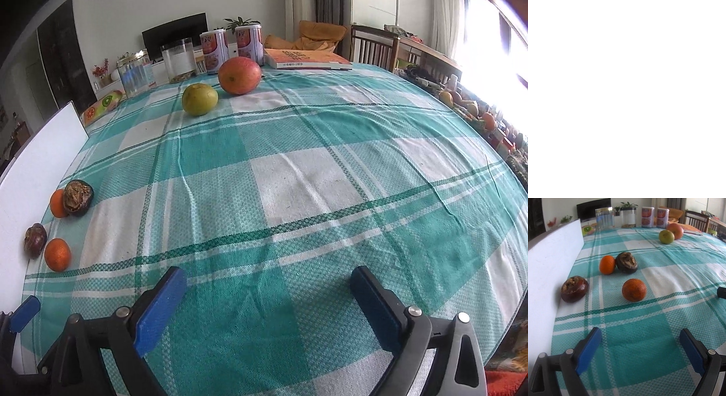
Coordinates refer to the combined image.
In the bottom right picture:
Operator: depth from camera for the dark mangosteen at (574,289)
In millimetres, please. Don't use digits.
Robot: one hundred forty-three millimetres
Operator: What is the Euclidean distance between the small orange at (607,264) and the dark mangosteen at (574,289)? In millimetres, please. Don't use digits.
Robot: sixty-seven millimetres
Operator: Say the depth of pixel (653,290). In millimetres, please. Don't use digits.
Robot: one hundred sixty-one millimetres
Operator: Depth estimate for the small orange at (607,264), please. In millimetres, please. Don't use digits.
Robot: one hundred seventy-six millimetres
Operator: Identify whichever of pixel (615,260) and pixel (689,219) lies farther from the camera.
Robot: pixel (689,219)
